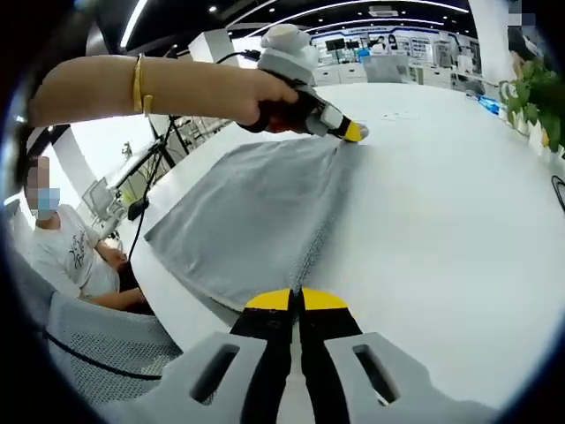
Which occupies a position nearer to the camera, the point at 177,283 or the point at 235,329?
the point at 235,329

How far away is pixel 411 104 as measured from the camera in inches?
17.92

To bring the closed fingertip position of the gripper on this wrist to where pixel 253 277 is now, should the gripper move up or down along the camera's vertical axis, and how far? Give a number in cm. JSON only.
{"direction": "down", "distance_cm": 2.2}

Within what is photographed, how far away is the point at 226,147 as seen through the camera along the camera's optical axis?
56.2 centimetres

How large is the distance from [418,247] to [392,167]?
0.149 metres

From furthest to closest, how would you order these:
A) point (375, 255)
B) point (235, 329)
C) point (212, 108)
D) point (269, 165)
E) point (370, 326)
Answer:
point (269, 165) → point (375, 255) → point (212, 108) → point (370, 326) → point (235, 329)

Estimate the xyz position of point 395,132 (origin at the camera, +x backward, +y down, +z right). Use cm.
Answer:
(-34.1, -16.4, 22.8)

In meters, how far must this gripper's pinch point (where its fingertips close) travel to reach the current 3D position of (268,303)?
0.044

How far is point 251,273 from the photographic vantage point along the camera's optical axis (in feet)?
0.652

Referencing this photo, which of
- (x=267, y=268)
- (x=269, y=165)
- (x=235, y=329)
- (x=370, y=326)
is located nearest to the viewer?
(x=235, y=329)

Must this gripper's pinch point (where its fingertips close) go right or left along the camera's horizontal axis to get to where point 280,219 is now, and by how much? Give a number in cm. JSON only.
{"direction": "left", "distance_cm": 2.6}

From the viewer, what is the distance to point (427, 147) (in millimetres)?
274

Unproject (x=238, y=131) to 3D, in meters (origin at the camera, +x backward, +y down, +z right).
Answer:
(-0.661, -0.297, -0.204)

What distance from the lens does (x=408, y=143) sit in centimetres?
30.0

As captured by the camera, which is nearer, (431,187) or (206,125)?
(431,187)

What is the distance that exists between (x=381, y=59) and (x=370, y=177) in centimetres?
237.7

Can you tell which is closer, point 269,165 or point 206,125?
point 269,165

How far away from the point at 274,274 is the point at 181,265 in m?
0.157

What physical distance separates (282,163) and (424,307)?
12.34 inches

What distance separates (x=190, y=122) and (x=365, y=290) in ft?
8.701

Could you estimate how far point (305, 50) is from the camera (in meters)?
0.164

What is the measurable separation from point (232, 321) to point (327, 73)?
10.327ft

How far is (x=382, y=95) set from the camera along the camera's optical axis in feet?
1.885

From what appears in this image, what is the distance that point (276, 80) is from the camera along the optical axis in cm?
17.5

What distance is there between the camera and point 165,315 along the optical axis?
0.591ft

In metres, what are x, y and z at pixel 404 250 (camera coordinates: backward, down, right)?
(-0.167, 0.045, 0.119)

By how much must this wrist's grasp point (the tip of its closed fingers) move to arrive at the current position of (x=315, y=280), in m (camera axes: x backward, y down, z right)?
(-0.049, 0.018, 0.013)
